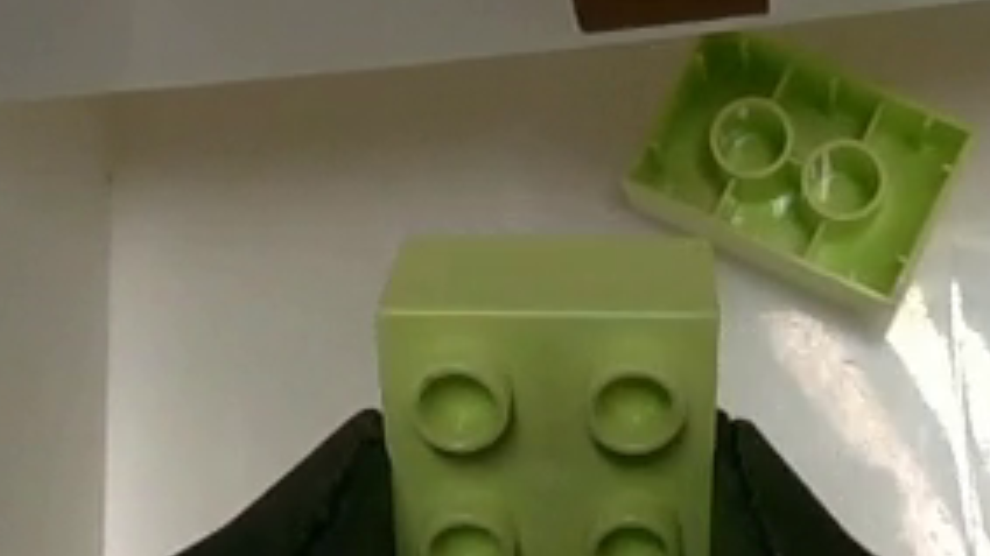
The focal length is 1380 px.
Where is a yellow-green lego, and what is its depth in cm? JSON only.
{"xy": [550, 361], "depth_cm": 12.9}
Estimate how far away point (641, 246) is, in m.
0.142
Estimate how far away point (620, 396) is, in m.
0.131
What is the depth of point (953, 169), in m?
0.219
